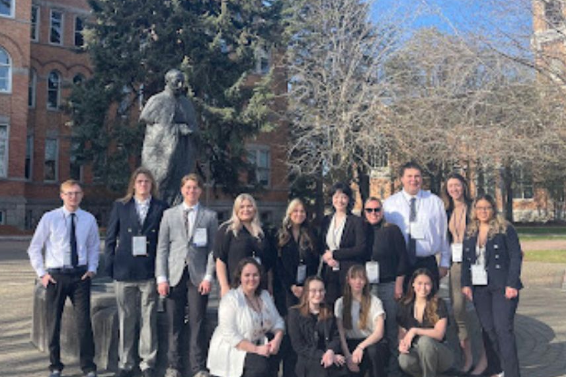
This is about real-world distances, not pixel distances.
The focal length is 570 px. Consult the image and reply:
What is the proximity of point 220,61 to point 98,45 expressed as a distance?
5.02m

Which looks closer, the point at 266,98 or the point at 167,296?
the point at 167,296

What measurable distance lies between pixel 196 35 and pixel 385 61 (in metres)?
7.89

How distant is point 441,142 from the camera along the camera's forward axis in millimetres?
15970

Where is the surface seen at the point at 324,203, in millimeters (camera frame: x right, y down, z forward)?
(2289, 829, 31094)

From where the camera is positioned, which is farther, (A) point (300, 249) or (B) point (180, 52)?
(B) point (180, 52)

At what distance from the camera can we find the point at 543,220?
44.6 metres

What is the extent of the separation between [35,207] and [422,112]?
67.9 ft

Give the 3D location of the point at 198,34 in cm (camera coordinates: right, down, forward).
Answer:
(-357, -650, 2400)

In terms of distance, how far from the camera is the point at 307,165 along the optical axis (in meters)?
24.8

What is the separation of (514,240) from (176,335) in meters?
3.27

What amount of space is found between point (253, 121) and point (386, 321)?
741 inches

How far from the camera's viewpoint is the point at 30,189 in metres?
29.1

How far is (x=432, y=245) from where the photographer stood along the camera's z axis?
564cm

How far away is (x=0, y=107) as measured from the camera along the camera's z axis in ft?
89.5

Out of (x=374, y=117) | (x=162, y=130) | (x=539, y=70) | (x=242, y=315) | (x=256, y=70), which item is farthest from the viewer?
(x=256, y=70)

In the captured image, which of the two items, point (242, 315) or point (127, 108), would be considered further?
point (127, 108)

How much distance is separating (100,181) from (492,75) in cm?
1617

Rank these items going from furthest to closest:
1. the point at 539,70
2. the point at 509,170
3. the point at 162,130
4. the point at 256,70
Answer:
the point at 256,70
the point at 509,170
the point at 539,70
the point at 162,130

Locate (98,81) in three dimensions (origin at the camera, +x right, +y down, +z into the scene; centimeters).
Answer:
(-779, -452, 2412)

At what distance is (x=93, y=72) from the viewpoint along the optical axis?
971 inches

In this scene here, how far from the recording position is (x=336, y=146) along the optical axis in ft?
71.7

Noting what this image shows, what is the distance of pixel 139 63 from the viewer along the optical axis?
939 inches
